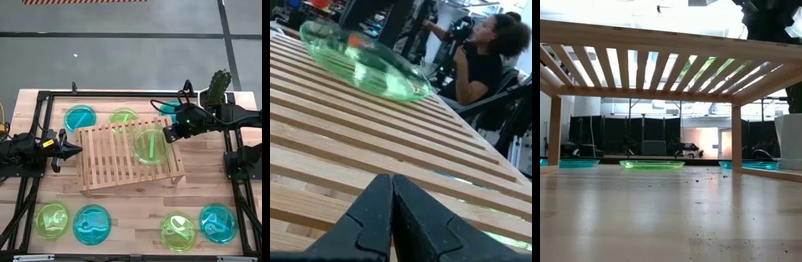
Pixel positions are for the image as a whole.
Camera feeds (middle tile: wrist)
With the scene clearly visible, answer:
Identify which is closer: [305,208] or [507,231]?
[305,208]

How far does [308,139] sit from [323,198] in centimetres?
5.2

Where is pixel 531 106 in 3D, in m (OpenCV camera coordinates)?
(0.308, -0.060, 0.799)

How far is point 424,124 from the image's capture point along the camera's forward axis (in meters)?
0.28

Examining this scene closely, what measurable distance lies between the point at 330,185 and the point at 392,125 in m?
0.12

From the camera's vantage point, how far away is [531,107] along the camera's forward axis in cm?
80.1

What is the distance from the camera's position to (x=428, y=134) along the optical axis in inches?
10.20

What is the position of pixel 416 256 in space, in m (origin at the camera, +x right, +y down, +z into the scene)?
(0.003, 0.029, 0.074)

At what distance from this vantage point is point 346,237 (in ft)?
0.20

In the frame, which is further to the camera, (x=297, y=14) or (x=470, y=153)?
(x=297, y=14)

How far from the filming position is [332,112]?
21.1 centimetres

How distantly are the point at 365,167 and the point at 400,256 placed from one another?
8.3 cm

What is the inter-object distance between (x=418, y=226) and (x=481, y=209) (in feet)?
0.37

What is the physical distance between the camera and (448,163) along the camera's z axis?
0.22 metres

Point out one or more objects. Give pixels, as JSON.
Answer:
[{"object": "plate", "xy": [365, 60]}]

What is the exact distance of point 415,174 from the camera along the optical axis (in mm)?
180

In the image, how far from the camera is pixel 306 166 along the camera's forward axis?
0.14 meters

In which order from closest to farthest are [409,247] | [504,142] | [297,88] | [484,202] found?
[409,247] → [484,202] → [297,88] → [504,142]
